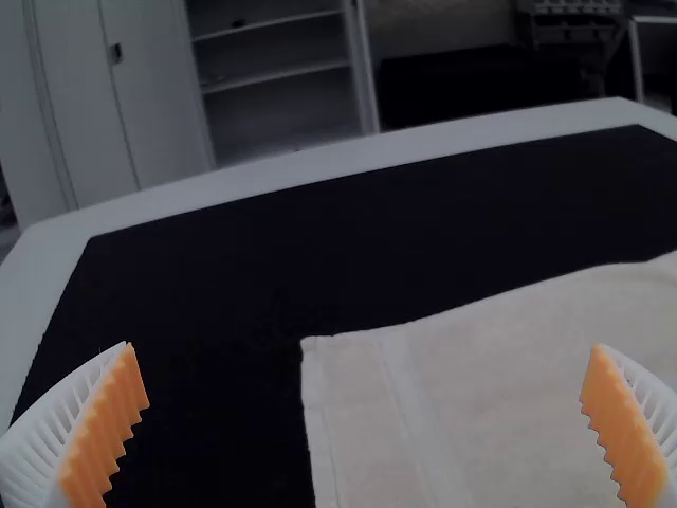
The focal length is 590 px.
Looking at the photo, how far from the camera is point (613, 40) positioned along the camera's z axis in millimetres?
3135

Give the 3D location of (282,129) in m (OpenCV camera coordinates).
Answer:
(-0.578, -0.902, 3.794)

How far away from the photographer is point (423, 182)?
811mm

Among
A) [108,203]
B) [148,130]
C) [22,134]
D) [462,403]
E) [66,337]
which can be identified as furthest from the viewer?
[148,130]

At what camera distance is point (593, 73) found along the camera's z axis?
11.140ft

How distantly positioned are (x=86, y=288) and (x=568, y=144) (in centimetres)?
76.2

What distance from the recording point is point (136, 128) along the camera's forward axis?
10.513 feet

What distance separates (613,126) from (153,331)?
90.7 cm

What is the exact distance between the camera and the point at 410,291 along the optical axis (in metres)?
0.549

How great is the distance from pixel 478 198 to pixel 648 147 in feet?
1.197

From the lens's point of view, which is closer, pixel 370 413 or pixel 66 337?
pixel 370 413

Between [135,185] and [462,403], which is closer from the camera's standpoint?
[462,403]

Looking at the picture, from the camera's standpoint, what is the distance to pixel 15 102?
2.703 m

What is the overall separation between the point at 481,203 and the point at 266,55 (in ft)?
10.554

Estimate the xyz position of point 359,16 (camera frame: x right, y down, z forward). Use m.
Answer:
(-0.055, -1.361, 2.946)

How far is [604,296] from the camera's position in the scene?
0.486 metres

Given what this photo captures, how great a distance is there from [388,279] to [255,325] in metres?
0.138

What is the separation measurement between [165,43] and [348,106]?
1339mm

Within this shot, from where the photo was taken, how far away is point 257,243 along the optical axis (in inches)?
27.50

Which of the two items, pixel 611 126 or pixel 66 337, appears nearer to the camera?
pixel 66 337

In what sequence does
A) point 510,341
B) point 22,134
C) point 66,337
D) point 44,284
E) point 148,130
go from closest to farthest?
point 510,341 < point 66,337 < point 44,284 < point 22,134 < point 148,130

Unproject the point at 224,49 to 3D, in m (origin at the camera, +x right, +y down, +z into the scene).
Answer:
(-0.943, -1.405, 3.474)

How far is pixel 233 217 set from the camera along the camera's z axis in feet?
2.612
